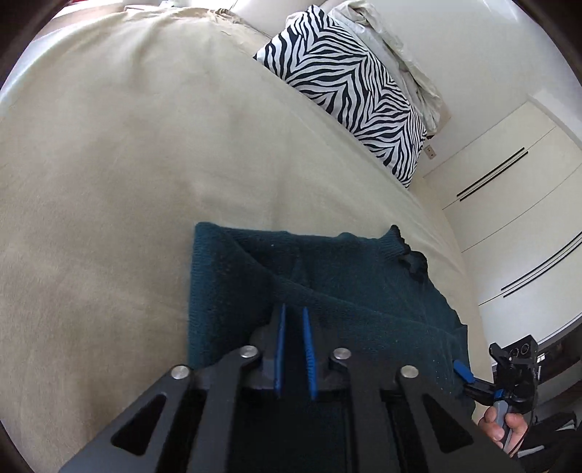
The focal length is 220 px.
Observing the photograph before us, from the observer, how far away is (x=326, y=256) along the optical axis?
0.154m

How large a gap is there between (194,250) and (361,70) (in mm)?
624

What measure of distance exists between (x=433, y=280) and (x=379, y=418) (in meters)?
0.388

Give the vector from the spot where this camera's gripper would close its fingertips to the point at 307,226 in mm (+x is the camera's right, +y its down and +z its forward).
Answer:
(12, -55, 35)

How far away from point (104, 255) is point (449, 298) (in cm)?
54.8

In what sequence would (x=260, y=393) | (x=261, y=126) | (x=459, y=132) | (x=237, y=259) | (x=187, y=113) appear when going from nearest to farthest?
(x=260, y=393) → (x=237, y=259) → (x=187, y=113) → (x=261, y=126) → (x=459, y=132)

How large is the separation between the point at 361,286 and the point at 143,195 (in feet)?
0.520

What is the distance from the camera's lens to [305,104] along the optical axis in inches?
13.72

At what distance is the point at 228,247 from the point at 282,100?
11.10 inches

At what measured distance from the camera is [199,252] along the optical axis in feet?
0.311

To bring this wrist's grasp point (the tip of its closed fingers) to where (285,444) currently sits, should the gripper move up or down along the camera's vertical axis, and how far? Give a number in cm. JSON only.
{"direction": "down", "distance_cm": 5.4}

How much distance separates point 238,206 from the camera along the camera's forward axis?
0.129 metres

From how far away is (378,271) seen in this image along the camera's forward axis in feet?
0.637

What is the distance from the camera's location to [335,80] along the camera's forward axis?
16.60 inches

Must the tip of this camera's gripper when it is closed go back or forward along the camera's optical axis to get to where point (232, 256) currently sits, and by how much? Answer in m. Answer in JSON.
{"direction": "back", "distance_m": 0.028}

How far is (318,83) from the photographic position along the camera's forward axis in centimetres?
42.3

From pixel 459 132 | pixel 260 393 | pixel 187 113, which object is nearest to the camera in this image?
pixel 260 393

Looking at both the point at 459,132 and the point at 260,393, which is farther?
the point at 459,132

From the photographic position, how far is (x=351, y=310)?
0.145 m

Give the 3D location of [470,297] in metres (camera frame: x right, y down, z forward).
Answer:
(0.674, 0.167, 0.639)

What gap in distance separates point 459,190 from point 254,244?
235.4 centimetres

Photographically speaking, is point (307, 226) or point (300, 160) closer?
point (307, 226)

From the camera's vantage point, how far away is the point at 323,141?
293 mm

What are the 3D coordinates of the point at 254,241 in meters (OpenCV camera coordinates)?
(-0.020, -0.006, 0.120)

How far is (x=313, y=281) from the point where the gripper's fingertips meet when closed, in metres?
0.023

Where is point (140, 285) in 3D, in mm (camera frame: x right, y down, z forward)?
(-60, 13, 74)

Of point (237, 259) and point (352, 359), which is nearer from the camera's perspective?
point (352, 359)
